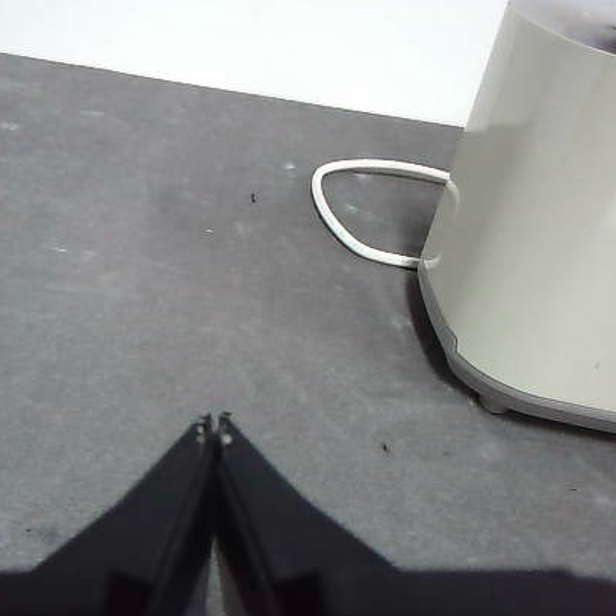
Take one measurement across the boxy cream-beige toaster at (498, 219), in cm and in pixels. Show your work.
Real span ≈ 18.2 cm
Edge pixels: (498, 34), (498, 410)
Span in the image = 410 − 34 = 376 px
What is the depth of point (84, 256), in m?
0.411
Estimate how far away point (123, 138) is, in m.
0.583
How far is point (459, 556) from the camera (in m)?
0.263
